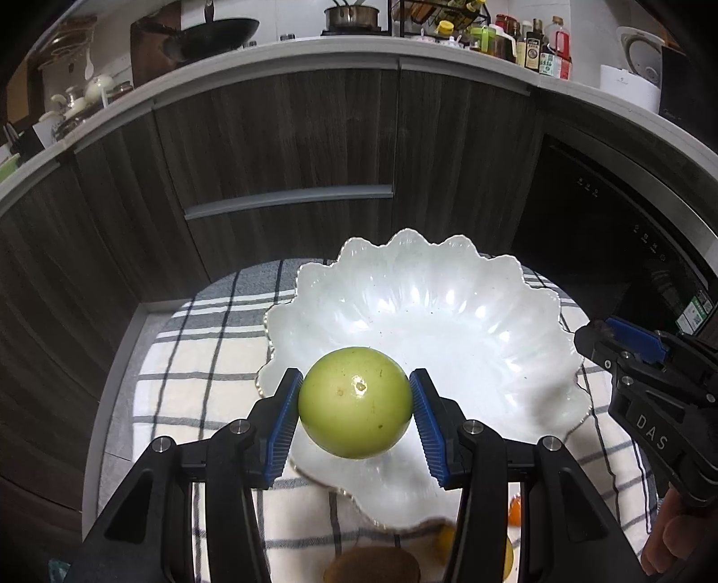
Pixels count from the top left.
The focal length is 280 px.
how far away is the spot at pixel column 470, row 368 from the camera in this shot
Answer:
255 millimeters
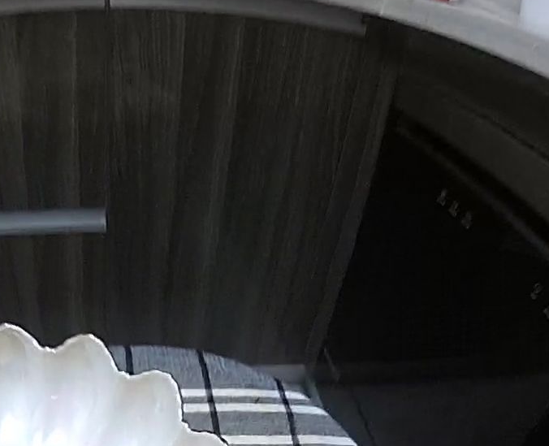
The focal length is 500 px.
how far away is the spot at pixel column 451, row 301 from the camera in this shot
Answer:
595 millimeters
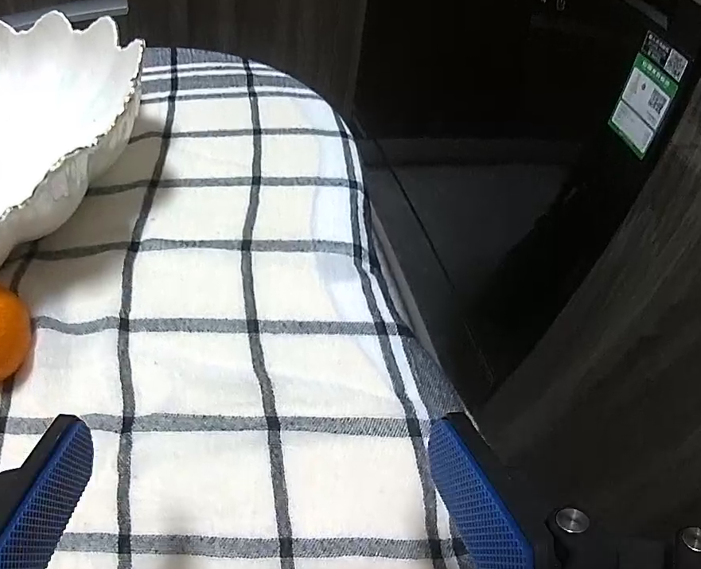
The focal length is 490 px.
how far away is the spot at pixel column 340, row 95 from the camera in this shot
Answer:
910 millimeters
